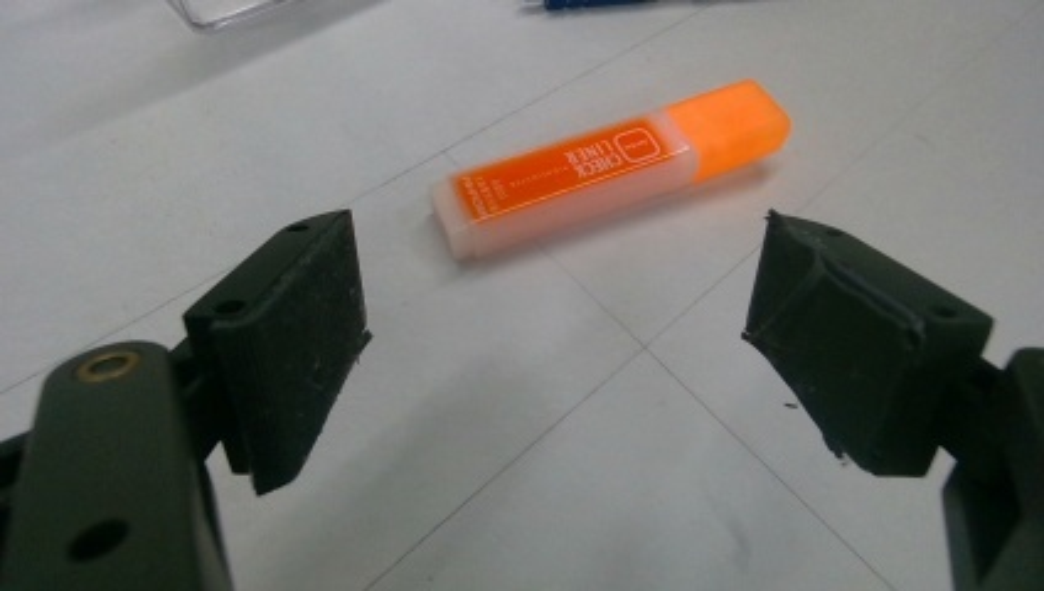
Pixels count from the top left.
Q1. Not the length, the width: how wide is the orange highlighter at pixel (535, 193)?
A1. 2.5 centimeters

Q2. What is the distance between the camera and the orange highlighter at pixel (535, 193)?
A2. 15.2 centimeters

